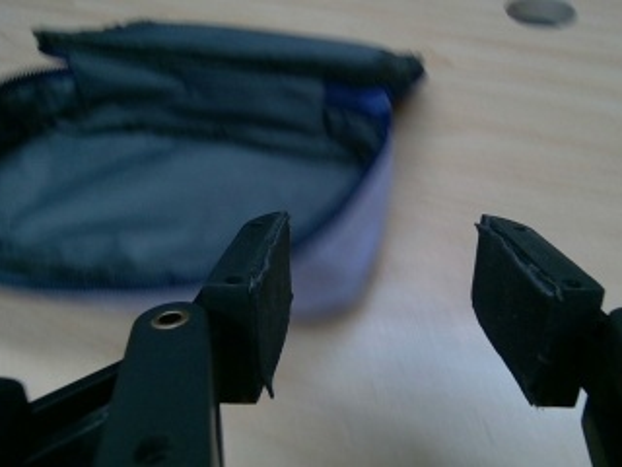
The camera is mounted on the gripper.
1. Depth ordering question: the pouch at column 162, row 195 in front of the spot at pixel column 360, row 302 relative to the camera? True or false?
False
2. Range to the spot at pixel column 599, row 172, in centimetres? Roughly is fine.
19
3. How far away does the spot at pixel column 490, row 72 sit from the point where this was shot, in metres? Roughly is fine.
0.25
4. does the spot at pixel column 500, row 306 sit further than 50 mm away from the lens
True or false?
True
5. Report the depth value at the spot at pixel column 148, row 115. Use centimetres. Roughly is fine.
25
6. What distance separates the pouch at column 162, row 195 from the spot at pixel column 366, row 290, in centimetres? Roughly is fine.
11
